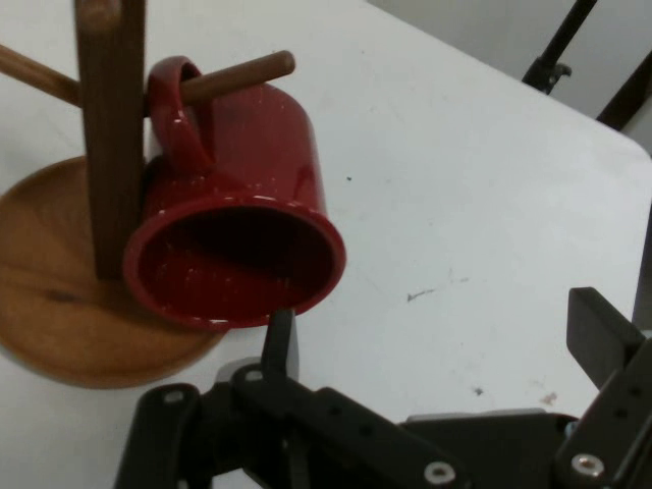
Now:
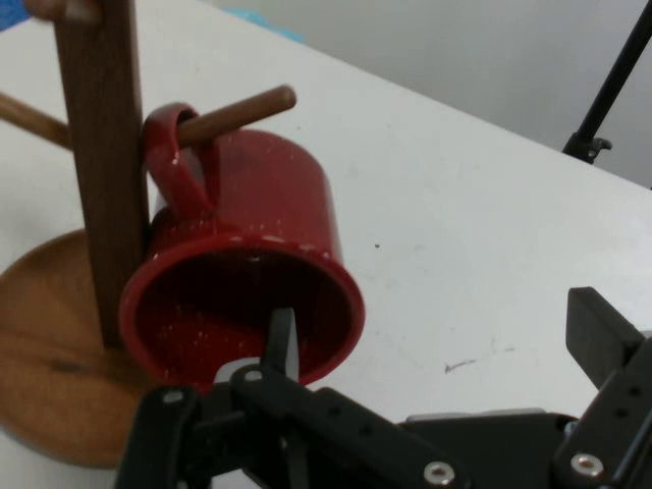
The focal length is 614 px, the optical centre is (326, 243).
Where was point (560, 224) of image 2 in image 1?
[518, 161]
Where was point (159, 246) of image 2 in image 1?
[160, 198]
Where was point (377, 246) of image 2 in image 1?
[349, 178]
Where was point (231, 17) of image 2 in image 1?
out of view
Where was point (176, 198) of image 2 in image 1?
[177, 155]
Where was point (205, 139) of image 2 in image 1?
[206, 97]
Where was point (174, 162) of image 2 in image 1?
[177, 121]
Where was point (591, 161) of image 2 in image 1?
[550, 88]
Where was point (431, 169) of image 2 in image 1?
[401, 102]
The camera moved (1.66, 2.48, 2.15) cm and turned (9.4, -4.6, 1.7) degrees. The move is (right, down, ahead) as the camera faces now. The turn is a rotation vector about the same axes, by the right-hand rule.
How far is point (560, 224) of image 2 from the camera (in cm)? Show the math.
Match in image 1: (518, 161)
Lens distortion: small
With the camera's turn undone = (518, 161) rotated by (-9.4, 4.6, -1.7) degrees = (571, 255)
Disparity in y = 255 - 224 = 31 px
Pixels from centre = 255 - 243 = 12 px
Depth = (focal length × move down - pixels from centre × move ahead) / disparity = (614 × 2.48 - 12 × 2.15) / 31 = (1522.72 - 25.8) / 31 = 1496.92 / 31 = 48.3 cm
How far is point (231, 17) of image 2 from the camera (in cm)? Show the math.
Match in image 1: out of view, so can't triangulate
Depth ≈ 58.4 cm
